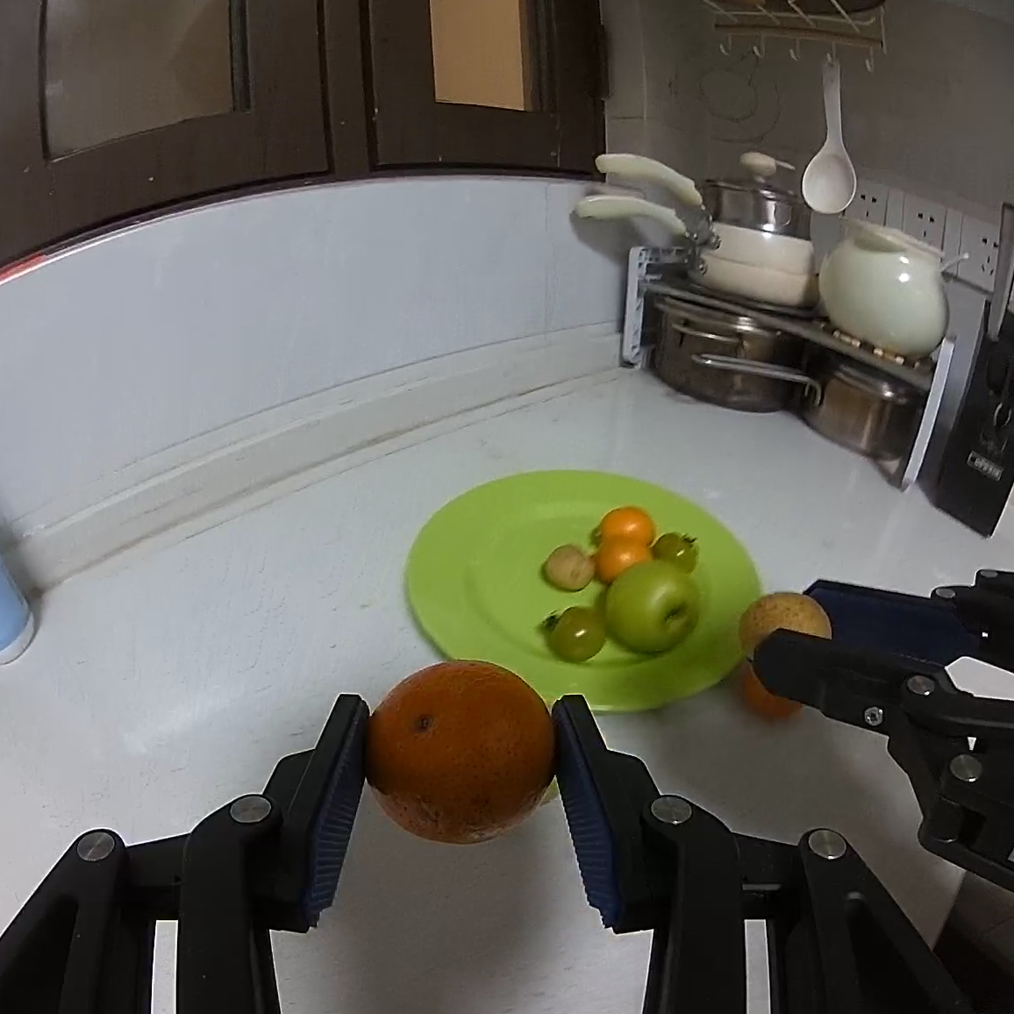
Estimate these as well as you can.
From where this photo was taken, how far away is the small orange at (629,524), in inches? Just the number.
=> 13.0
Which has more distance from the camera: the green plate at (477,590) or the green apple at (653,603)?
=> green plate
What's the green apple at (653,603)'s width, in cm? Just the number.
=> 5.0
